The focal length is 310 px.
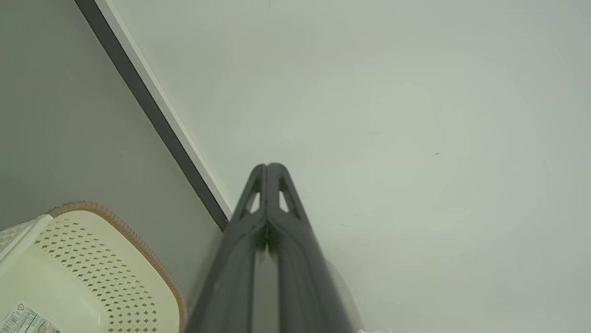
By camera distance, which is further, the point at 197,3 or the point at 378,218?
the point at 378,218

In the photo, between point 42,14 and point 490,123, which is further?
point 490,123

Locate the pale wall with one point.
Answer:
(426,81)

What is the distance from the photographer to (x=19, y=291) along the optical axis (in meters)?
0.376

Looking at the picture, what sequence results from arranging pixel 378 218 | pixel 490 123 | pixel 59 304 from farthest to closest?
pixel 378 218 → pixel 490 123 → pixel 59 304

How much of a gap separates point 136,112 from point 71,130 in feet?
0.571

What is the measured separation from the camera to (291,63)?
0.592 metres

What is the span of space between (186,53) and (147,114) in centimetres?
19.6

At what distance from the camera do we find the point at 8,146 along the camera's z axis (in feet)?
1.258

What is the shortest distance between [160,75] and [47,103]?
22.0 cm

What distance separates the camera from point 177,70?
1.978 feet

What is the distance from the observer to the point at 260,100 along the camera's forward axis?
64.8 cm

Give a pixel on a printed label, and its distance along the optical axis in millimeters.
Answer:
(26, 328), 372 millimeters

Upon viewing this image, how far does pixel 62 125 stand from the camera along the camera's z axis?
472 mm

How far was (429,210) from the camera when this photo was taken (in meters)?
0.851

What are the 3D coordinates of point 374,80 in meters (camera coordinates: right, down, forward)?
(0.154, -0.168, 0.613)

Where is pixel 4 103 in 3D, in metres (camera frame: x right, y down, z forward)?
(-0.420, -0.092, 0.385)

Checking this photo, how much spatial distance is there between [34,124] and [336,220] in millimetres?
741

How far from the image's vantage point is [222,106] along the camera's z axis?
2.161 ft
